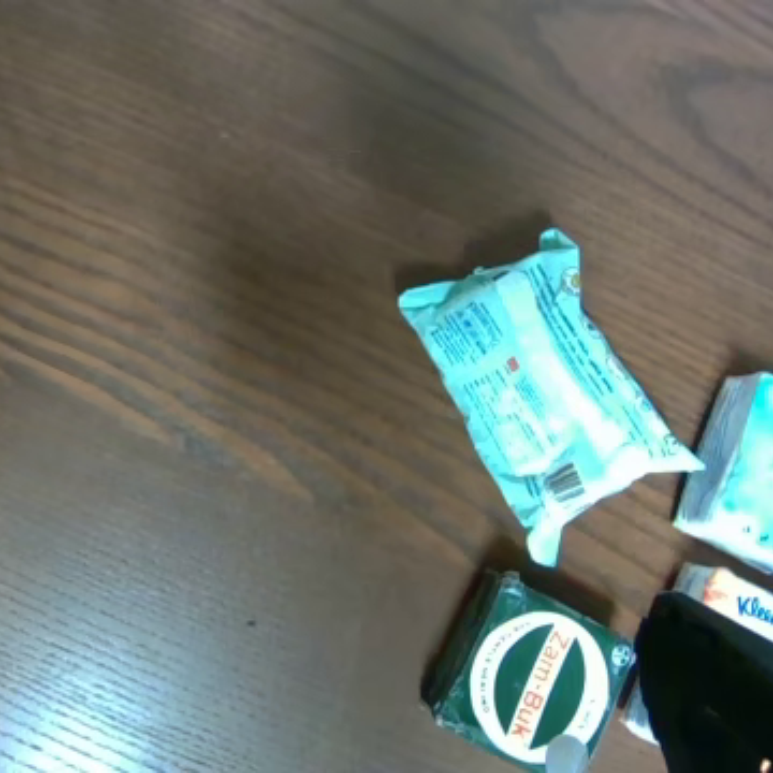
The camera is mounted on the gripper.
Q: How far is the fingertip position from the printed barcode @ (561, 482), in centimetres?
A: 20.6
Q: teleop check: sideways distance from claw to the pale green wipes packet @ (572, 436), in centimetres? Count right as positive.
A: +10.7
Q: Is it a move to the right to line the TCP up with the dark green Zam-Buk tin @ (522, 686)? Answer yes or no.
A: Yes
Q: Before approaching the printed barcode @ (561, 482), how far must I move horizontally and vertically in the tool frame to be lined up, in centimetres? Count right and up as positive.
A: (+10.4, -8.1)
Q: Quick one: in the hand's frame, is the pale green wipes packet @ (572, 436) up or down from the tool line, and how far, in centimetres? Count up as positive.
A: -6.5
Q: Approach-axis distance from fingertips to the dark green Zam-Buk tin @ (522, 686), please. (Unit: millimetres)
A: 119
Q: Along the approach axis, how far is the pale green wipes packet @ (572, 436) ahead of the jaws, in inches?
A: 6.5
